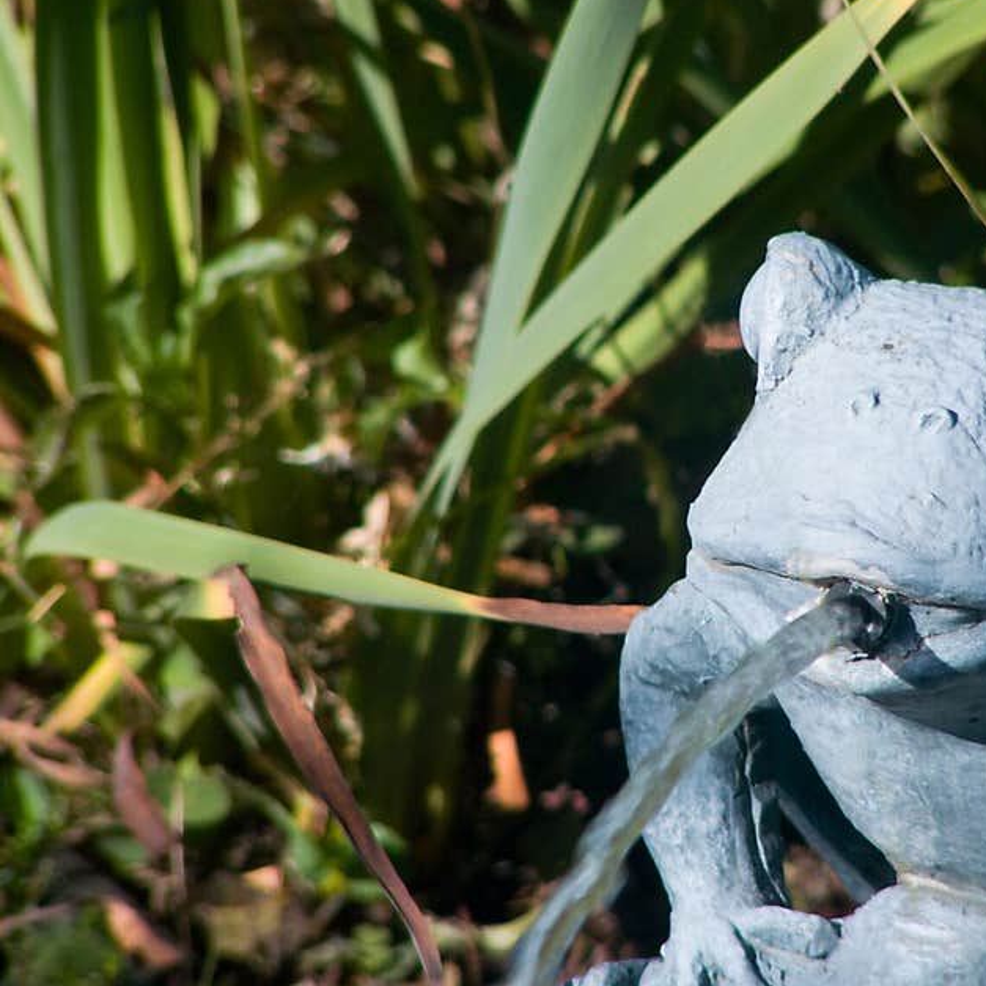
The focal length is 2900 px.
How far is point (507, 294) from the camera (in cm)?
81.9
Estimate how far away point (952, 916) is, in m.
0.685
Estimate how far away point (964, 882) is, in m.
0.681
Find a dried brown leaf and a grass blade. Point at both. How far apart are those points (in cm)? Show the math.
Dried brown leaf: pixel (320, 761), depth ≈ 75.2 cm
Grass blade: pixel (285, 568), depth ≈ 79.5 cm
Gap across the image ≈ 5.2 cm
Depth gap = 79.5 − 75.2 = 4.3 cm
Total distance = √(gap across the image² + depth gap²) = √(5.2² + 4.3²) = 6.7 cm
